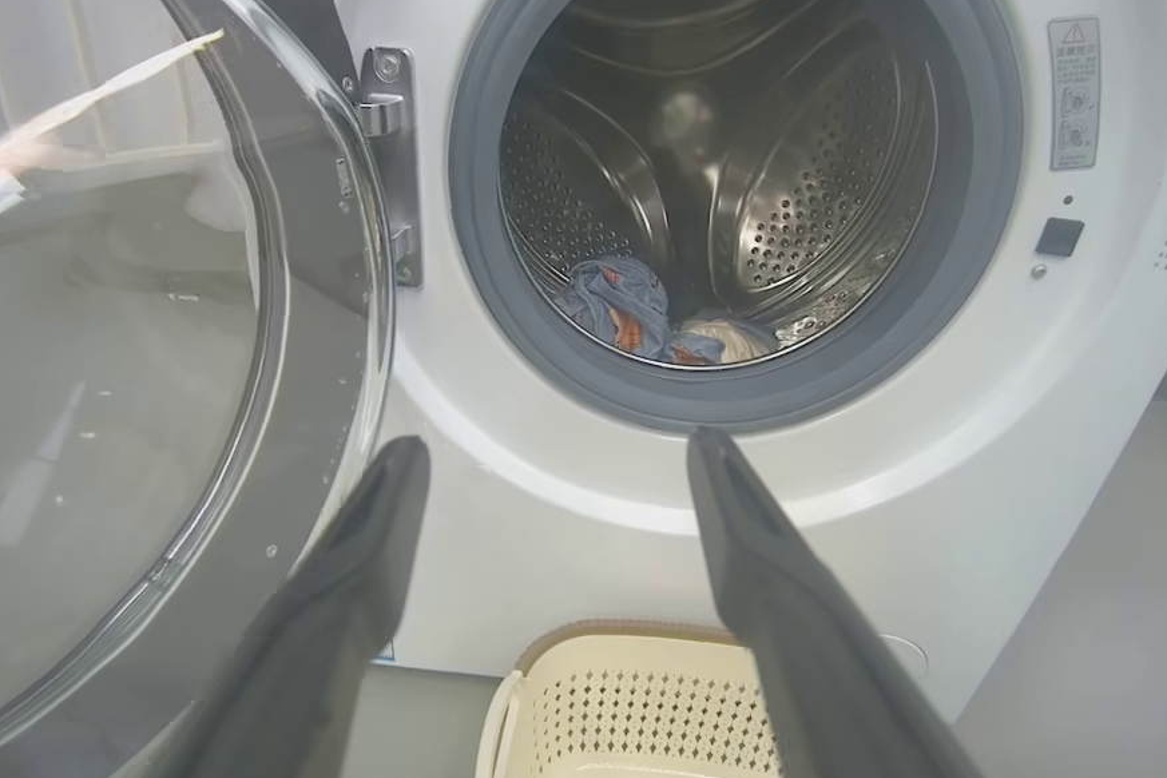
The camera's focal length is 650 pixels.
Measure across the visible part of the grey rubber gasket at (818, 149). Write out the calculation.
Real span ~ 33.2 cm
Endpoints: (451, 149), (1021, 149)
Span in the image = 1021 - 451 = 570 px
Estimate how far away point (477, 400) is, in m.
0.471
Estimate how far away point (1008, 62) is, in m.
0.346
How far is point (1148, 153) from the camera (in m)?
0.353
